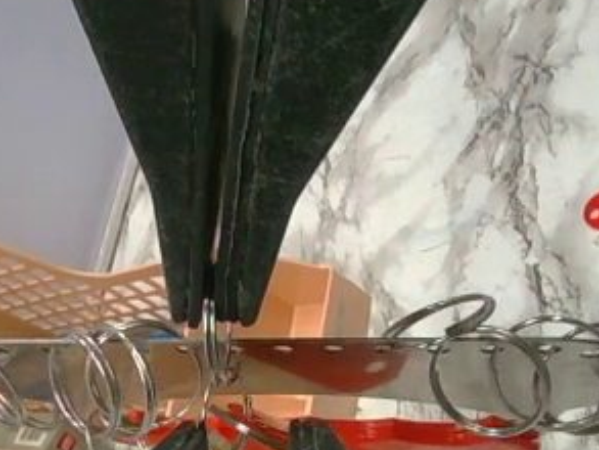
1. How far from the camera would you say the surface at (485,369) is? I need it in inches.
5.8 in.
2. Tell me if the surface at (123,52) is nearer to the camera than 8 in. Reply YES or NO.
YES.
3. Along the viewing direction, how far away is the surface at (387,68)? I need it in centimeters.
60.2 cm.
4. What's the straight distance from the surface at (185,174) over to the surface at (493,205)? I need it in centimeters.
37.9 cm.
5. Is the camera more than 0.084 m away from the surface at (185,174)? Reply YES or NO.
YES.
